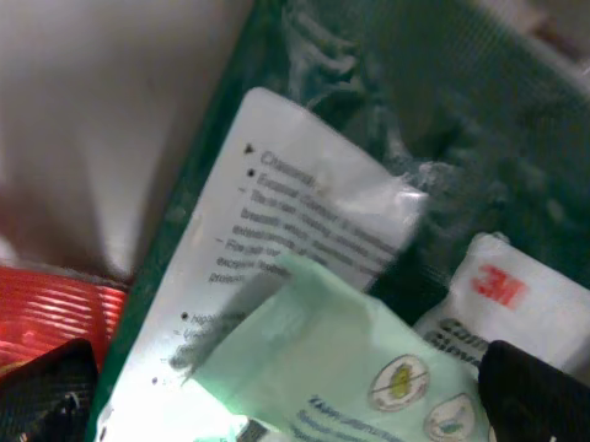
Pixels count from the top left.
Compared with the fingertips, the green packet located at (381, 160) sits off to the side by two centimetres to the right.
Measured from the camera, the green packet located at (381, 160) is nine centimetres away.
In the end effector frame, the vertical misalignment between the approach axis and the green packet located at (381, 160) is five centimetres up.
